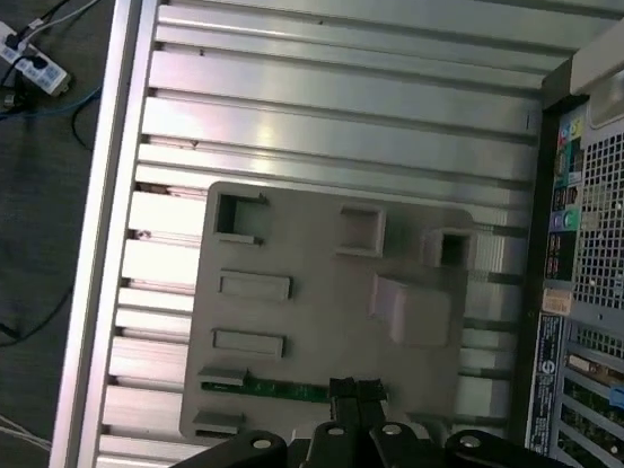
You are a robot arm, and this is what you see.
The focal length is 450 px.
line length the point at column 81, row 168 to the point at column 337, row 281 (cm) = 110
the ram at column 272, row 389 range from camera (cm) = 34
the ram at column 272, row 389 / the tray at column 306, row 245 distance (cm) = 11
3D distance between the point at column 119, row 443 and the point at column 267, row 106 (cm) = 30
